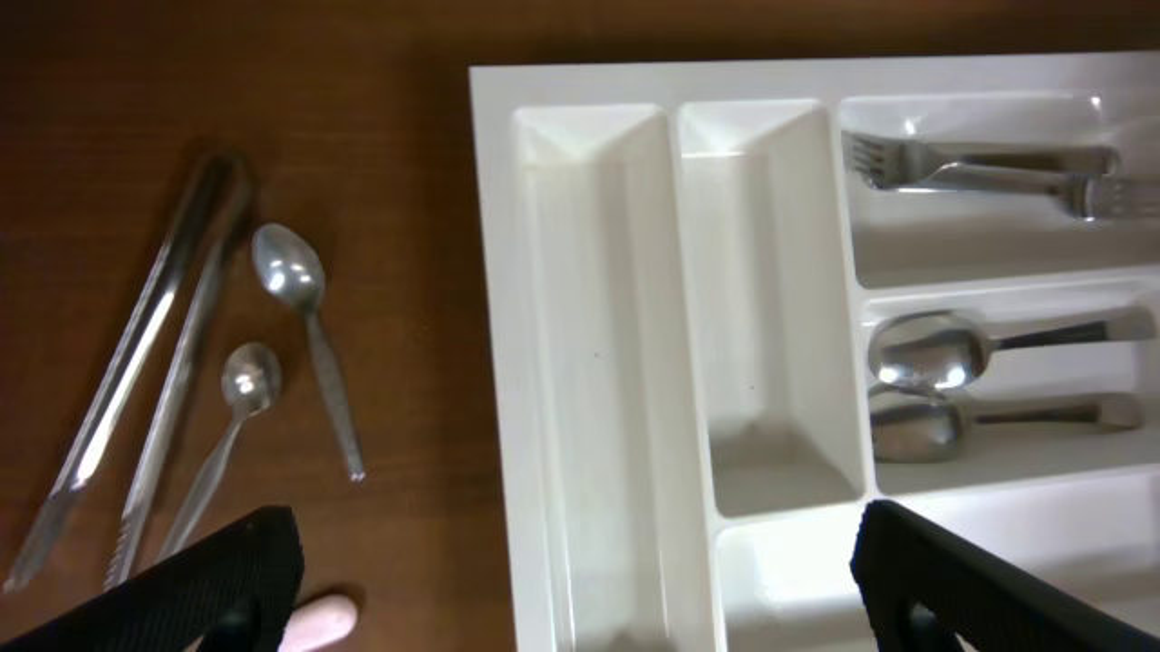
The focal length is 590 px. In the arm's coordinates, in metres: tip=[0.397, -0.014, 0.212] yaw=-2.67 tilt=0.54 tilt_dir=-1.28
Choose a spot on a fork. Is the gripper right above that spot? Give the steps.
Fork: pixel (896, 162)
Where the gripper would land: (536, 430)
Error right in the picture ≈ 0.211 m
Error up in the picture ≈ 0.153 m
Picture right, in the arm's axes = (cos(yaw), sin(yaw)) = (cos(-2.67), sin(-2.67)) = (-0.891, -0.454)
Picture up, in the arm's axes = (-sin(yaw), cos(yaw)) = (0.454, -0.891)
Move = error right × picture right + error up × picture up = 0.211 × (-0.891, -0.454) + 0.153 × (0.454, -0.891) = (-0.119, -0.232) m
Goal = tip + move = (0.397, -0.014) + (-0.119, -0.232) = (0.278, -0.246) m
Distance to move = √((-0.119)² + (-0.232)²) = 0.261 m
Lined up (within 0.02 m)? 0.261 ≥ 0.02, so no
